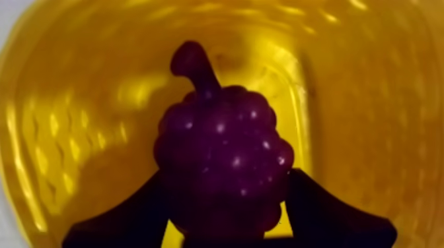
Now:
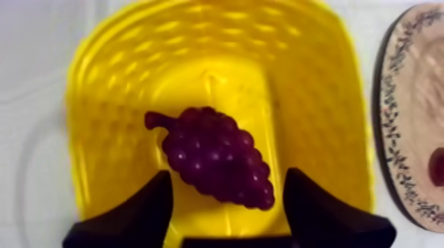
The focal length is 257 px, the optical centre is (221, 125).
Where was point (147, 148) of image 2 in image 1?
[140, 160]
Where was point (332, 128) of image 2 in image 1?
[397, 148]
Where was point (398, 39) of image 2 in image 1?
out of view
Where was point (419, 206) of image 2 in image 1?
out of view
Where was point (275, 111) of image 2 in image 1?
[309, 101]
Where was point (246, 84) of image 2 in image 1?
[270, 64]
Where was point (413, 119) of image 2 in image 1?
out of view
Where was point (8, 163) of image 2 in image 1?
out of view
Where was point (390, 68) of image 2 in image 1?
out of view
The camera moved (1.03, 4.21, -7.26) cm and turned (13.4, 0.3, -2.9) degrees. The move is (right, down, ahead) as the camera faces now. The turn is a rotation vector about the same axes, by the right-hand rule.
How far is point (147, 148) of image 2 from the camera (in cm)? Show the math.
Match in image 1: (140, 160)
Lens distortion: small
Without the rotation = (140, 160) rotated by (-13.4, -0.3, 2.9) degrees = (130, 220)
Parallax in y = 220 − 148 = 72 px
Pixels from centre = 220 − 125 = 95 px
Depth = (focal length × move down − pixels from centre × move ahead) / parallax = (257 × 4.21 − 95 × (-7.26)) / 72 = (1081.97 − (-689.7)) / 72 = 1771.67 / 72 = 24.6 cm
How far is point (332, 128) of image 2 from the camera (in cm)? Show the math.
Match in image 1: (397, 148)
Lens distortion: too large to triangulate
Estimated depth ≈ 18.3 cm
